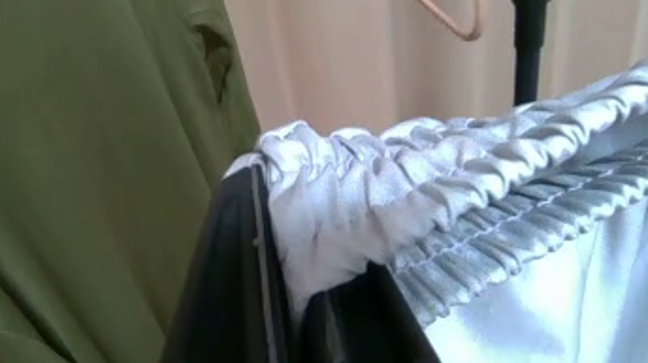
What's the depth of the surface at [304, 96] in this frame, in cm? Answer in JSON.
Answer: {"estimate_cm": 78}
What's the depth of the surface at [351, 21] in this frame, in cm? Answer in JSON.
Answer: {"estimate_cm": 76}
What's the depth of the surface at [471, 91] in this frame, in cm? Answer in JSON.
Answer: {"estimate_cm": 92}
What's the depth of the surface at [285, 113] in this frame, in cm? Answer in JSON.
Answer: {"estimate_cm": 78}
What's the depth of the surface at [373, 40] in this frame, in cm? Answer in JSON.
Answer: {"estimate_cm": 79}
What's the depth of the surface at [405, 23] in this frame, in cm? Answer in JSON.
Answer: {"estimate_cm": 80}
